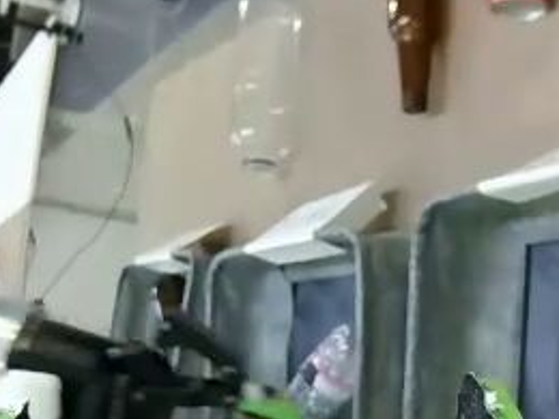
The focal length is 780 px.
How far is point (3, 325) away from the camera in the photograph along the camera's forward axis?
460 mm

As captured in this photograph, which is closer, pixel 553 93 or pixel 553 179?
pixel 553 179

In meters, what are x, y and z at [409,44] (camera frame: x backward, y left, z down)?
(-0.753, -0.129, -0.162)

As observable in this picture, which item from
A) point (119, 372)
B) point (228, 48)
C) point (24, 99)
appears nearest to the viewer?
point (119, 372)

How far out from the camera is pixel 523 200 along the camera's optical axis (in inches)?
22.97

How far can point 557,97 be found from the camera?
0.63 m

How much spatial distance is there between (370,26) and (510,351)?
424mm

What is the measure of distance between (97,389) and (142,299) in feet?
2.42

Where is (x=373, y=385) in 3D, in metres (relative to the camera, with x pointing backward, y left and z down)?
(-0.642, -0.079, 0.147)

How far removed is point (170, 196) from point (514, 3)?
2.470 feet

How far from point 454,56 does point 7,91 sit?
2.15 m

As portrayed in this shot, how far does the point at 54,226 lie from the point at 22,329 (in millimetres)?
2680

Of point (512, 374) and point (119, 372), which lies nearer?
point (119, 372)

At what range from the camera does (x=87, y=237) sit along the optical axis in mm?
3082

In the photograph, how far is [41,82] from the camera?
221.5cm

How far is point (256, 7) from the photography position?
1018mm

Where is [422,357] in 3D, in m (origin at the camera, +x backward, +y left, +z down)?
(-0.591, -0.111, 0.113)

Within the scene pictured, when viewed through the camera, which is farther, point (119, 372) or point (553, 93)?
point (553, 93)

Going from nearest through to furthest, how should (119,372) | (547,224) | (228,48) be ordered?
1. (119,372)
2. (547,224)
3. (228,48)

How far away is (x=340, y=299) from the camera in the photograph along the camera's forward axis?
2.719 ft

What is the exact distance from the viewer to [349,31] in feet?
2.98

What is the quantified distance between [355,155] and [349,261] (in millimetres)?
127

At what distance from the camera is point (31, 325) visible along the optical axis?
1.527 ft
